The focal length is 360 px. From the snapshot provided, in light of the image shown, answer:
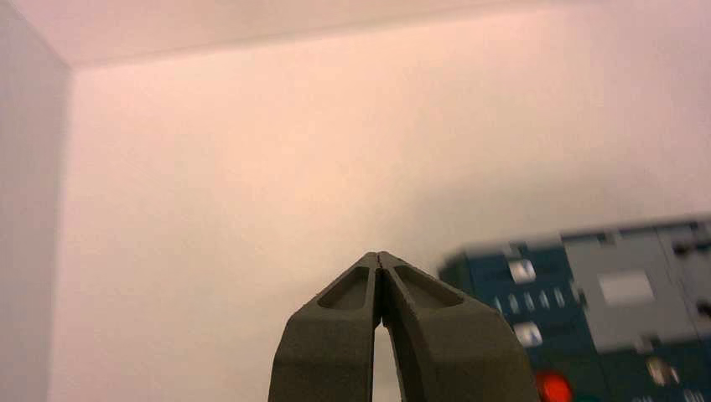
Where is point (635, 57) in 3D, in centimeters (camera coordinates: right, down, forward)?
(41.6, -21.6, 53.2)

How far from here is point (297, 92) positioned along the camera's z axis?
1.642 ft

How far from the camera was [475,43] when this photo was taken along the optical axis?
1.750ft

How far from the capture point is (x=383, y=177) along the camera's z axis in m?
0.463

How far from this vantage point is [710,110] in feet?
1.660

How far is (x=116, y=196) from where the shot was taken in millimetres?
448

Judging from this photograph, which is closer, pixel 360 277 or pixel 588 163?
pixel 360 277

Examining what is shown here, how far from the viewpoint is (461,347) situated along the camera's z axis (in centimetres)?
7.2

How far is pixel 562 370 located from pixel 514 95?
0.357 metres

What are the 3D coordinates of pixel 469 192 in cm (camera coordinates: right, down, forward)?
(14.5, -1.3, 45.9)

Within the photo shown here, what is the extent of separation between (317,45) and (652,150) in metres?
0.484

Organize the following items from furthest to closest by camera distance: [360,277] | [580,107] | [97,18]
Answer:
[580,107], [97,18], [360,277]

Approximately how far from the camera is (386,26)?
540 millimetres

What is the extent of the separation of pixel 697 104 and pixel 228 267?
672 millimetres

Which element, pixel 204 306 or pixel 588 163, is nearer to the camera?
pixel 204 306

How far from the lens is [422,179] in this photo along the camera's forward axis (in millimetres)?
463

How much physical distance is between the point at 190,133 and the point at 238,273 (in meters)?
0.200

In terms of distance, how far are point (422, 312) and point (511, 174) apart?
1.407ft

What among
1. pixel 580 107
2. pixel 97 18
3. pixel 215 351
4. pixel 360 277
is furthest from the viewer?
pixel 580 107

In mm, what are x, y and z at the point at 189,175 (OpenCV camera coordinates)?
(-209, -35, 459)

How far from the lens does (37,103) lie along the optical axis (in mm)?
452

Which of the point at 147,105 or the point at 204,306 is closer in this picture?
the point at 204,306

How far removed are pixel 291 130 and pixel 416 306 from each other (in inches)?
16.58
